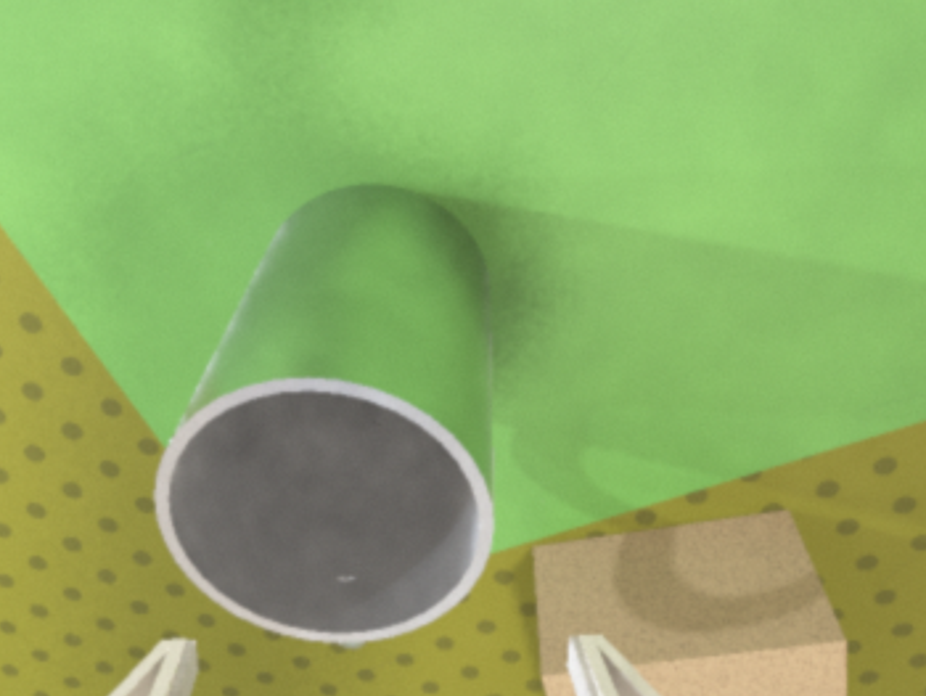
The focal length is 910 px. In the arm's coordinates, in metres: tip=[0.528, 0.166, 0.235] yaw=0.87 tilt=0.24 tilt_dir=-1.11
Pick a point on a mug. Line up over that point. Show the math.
Mug: at (332, 467)
Where the gripper would land: (434, 237)
Gap right in the image ≈ -0.027 m
Gap up in the image ≈ -0.056 m
Image right, in the arm's axes = (cos(yaw), sin(yaw)) = (cos(0.87), sin(0.87)) = (0.645, 0.764)
Image up, in the arm's axes = (-sin(yaw), cos(yaw)) = (-0.764, 0.645)
Move = gap right * image right + gap up * image up = -0.027 * (0.645, 0.764) + (-0.056) * (-0.764, 0.645) = (0.025, -0.057) m
Target = tip + move = (0.528, 0.166) + (0.025, -0.057) = (0.553, 0.109) m
Distance to move = sqrt(0.025^2 + (-0.057)^2) = 0.062 m
Lined up before moving (within 0.02 m)? 0.062 >= 0.02, so no
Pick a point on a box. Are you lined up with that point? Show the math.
Box: at (710, 654)
Where the gripper would land: (434, 237)
Gap right in the image ≈ 0.093 m
Gap up in the image ≈ -0.113 m
Image right, in the arm's axes = (cos(yaw), sin(yaw)) = (cos(0.87), sin(0.87)) = (0.645, 0.764)
Image up, in the arm's axes = (-sin(yaw), cos(yaw)) = (-0.764, 0.645)
Move = gap right * image right + gap up * image up = 0.093 * (0.645, 0.764) + (-0.113) * (-0.764, 0.645) = (0.146, -0.002) m
Target = tip + move = (0.528, 0.166) + (0.146, -0.002) = (0.674, 0.164) m
Distance to move = sqrt(0.146^2 + (-0.002)^2) = 0.146 m
Lined up (within 0.02 m)? 0.146 >= 0.02, so no
